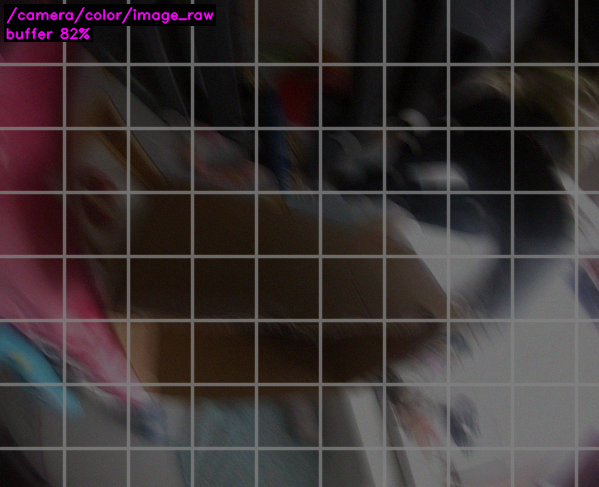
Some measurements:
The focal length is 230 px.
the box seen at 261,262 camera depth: 5.4 inches
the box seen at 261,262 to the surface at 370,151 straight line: 5.2 inches
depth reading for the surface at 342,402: 60.2 inches
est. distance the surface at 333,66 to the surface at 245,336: 13.9 inches
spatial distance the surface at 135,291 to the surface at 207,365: 9.4 inches
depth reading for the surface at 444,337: 47.9 inches
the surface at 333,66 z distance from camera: 5.0 inches
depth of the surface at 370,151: 7.1 inches
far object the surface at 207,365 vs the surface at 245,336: the surface at 245,336
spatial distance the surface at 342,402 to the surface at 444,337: 38.3 inches
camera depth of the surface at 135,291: 3.3 inches
